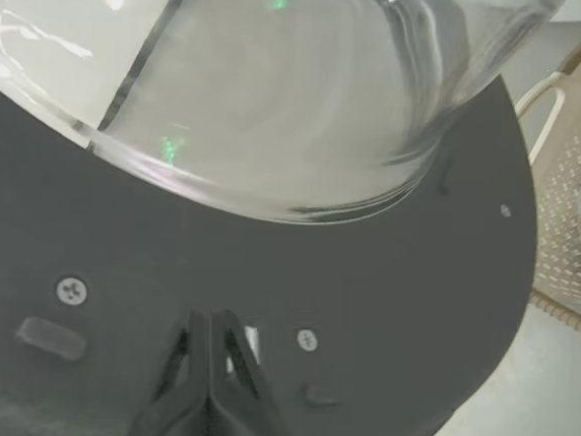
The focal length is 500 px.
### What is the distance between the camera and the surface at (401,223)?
19.0 cm

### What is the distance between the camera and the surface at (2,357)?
9.0 cm

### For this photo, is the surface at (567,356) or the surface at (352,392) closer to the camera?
the surface at (352,392)

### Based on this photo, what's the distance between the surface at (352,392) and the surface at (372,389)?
0.8 cm

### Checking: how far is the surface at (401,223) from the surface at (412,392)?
5.9 cm

